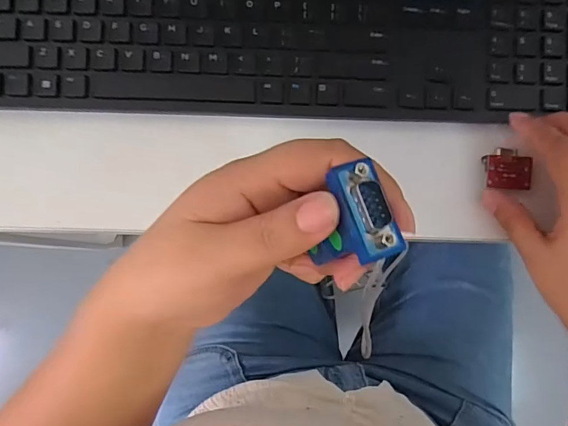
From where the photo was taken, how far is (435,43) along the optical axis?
291mm

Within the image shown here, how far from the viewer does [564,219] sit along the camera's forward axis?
23.8 centimetres

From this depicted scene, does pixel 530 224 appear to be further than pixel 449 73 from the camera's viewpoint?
No

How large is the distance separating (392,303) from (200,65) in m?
0.362

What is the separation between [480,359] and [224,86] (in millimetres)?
410

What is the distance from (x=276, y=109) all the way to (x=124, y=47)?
0.111 m

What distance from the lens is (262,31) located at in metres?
0.297

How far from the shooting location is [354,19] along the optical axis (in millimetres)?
296

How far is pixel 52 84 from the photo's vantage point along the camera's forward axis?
303 millimetres

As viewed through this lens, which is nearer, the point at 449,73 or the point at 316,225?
the point at 316,225

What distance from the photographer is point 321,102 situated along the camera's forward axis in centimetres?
29.4

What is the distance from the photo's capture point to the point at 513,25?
0.288m

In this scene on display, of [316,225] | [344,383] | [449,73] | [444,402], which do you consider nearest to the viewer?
[316,225]

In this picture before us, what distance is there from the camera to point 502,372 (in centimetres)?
47.4

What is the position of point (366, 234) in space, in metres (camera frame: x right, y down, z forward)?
(0.029, 0.007, 0.141)

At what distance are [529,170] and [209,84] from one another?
0.756 ft

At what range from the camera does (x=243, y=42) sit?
298 mm

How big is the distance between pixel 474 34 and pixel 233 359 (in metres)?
0.388

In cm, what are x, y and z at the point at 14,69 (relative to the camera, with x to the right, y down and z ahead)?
(-17.9, -9.6, 30.4)

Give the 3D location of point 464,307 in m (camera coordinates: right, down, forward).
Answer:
(0.219, 0.114, 0.484)

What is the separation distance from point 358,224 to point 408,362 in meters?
0.392

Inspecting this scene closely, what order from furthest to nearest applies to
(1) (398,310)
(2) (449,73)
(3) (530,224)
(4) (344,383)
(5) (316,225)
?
(1) (398,310)
(4) (344,383)
(2) (449,73)
(3) (530,224)
(5) (316,225)

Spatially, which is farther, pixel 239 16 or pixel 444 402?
pixel 444 402
